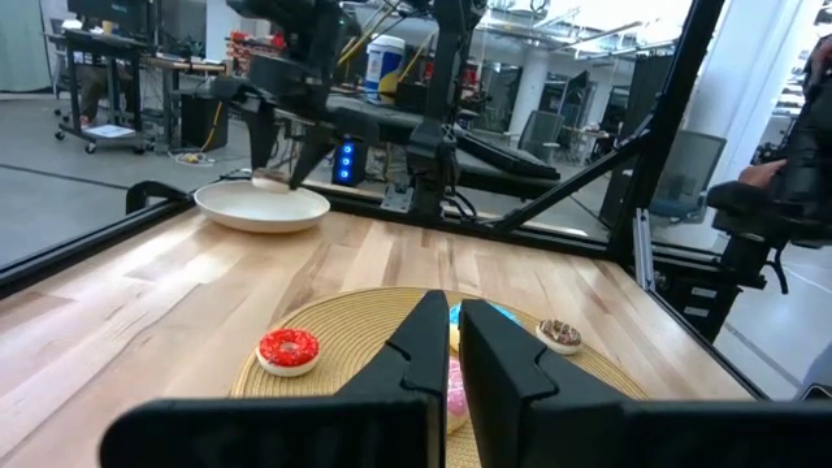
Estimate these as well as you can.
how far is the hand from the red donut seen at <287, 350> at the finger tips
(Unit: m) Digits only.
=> 0.26
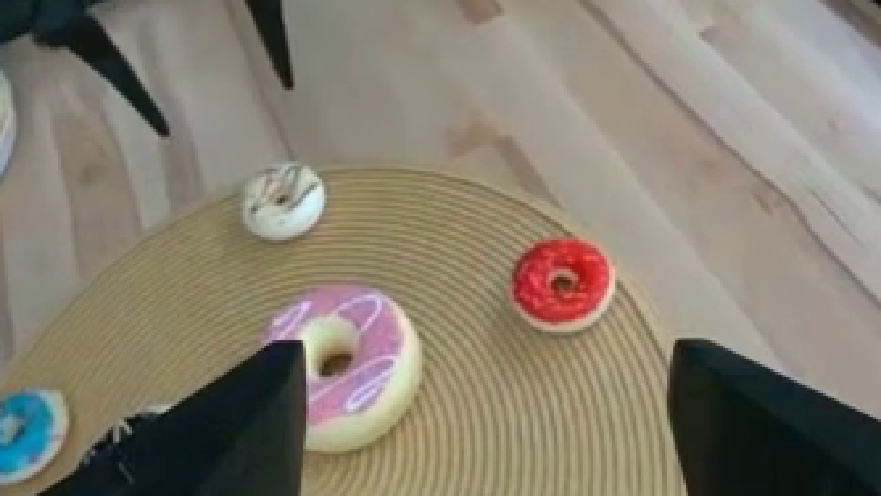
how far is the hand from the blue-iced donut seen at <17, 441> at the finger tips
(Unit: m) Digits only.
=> 0.39
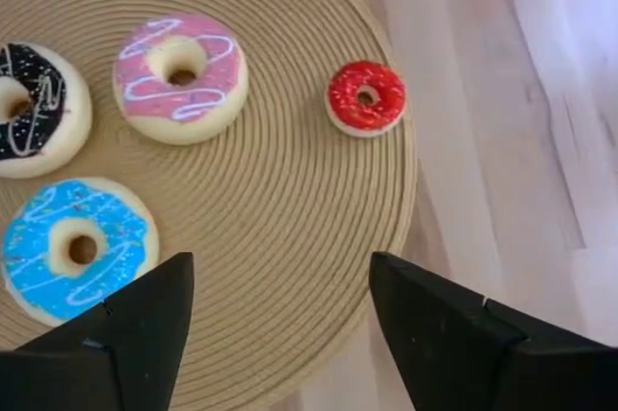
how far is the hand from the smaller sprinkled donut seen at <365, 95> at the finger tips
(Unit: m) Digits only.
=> 0.16
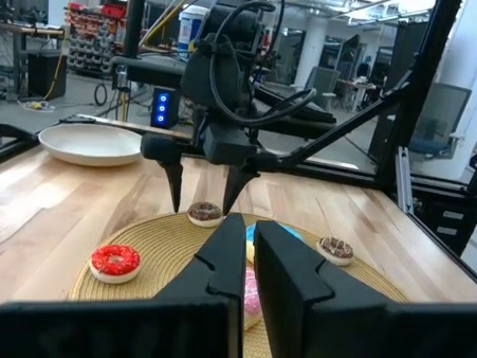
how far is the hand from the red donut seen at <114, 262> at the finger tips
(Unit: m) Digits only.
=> 0.26
